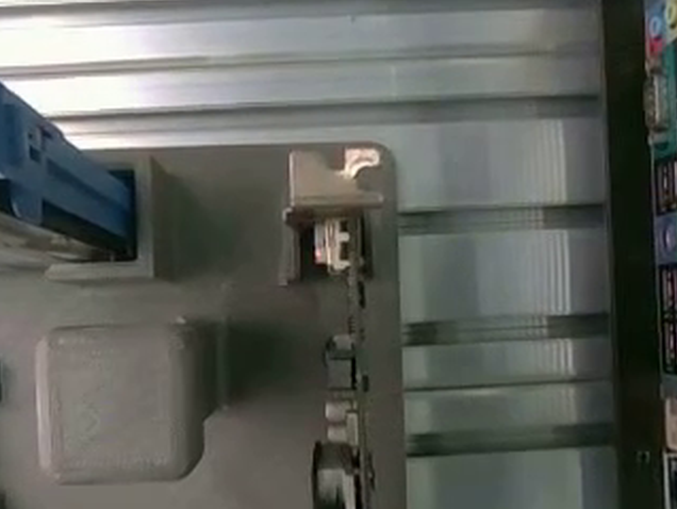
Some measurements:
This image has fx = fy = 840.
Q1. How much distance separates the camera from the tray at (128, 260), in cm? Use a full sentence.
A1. Seen from the camera, the tray at (128, 260) lies at a depth of 25.9 centimetres.

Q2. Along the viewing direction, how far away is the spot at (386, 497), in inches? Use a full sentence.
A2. The spot at (386, 497) appears at a camera distance of 11.5 inches.

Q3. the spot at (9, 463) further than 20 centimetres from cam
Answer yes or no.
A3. yes

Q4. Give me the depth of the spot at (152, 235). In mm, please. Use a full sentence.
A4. The camera sees the spot at (152, 235) at a depth of 257 millimetres.

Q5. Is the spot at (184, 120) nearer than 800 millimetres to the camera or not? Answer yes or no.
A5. yes

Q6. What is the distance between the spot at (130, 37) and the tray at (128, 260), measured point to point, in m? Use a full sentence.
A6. From the spot at (130, 37) to the tray at (128, 260) it is 0.093 metres.

